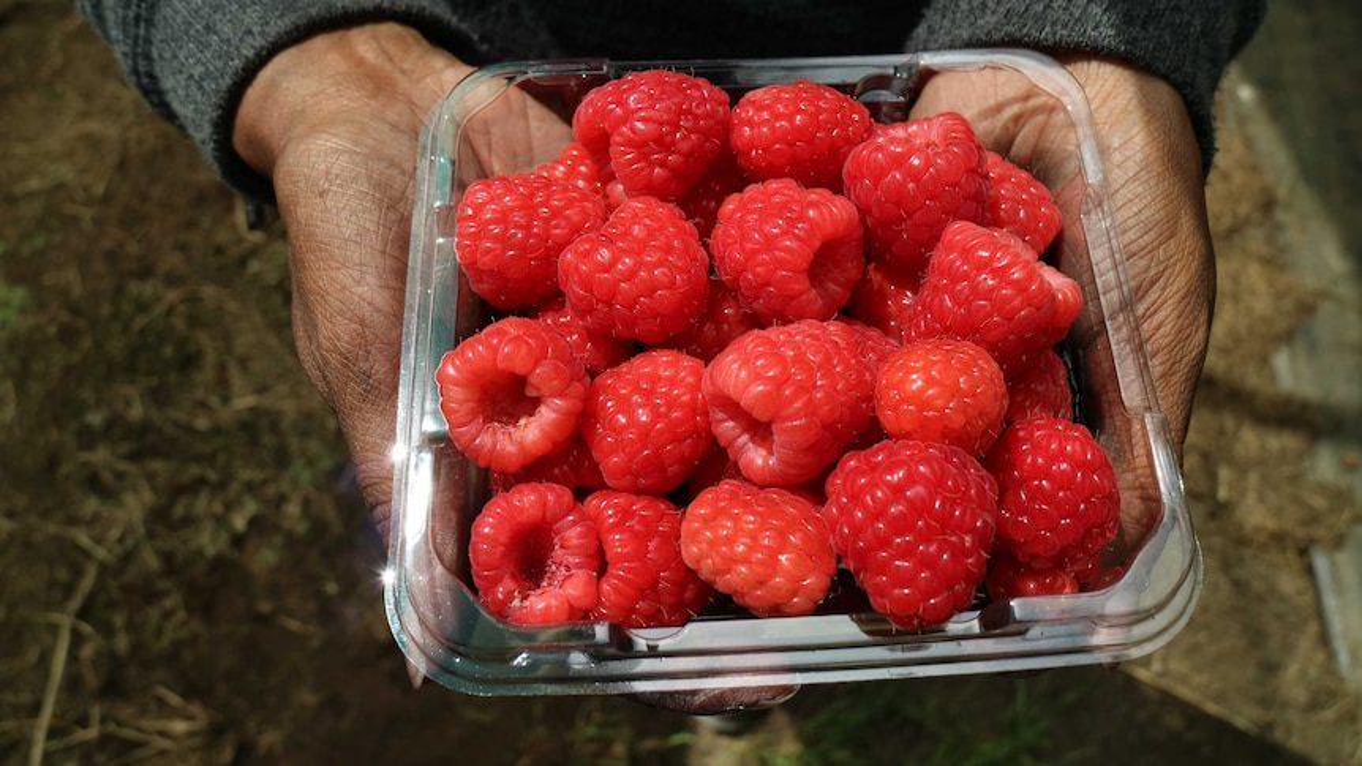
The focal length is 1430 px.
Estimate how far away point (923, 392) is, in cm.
21.8
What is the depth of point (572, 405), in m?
0.229
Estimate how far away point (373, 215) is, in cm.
26.3
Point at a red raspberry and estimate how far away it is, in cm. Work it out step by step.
Location: (914, 528)
Edges: (885, 441), (942, 623)
Apparent size = sqrt((942 - 885)**2 + (623 - 441)**2) = 191 px
True size ~ 2.8 cm
Distance from the camera = focal length * true size / apparent size = 1430 * 2.8 / 191 = 21.0 cm
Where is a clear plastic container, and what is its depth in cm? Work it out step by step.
Location: (833, 630)
Edges: (403, 397), (1181, 479)
Apparent size = sqrt((1181 - 403)**2 + (479 - 397)**2) = 782 px
True size ~ 12.5 cm
Distance from the camera = focal length * true size / apparent size = 1430 * 12.5 / 782 = 22.9 cm
